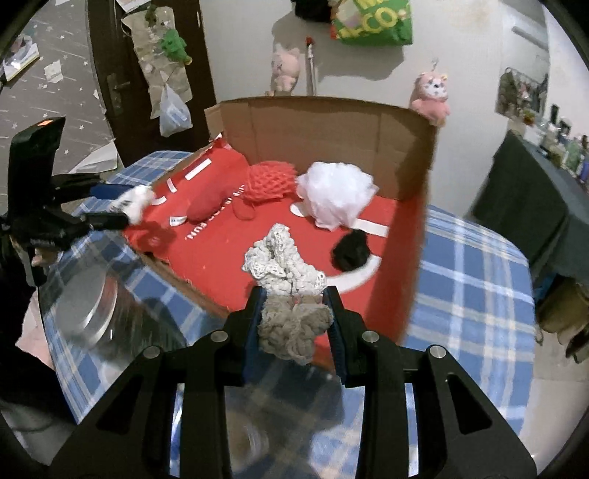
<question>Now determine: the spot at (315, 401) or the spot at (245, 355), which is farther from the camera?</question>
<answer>the spot at (315, 401)</answer>
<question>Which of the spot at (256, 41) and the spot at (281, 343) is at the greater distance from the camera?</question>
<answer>the spot at (256, 41)</answer>
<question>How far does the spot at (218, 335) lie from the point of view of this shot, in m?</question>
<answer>0.075 m</answer>
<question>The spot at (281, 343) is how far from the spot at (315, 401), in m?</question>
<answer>0.112 m</answer>
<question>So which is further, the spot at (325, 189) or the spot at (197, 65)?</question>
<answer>the spot at (197, 65)</answer>
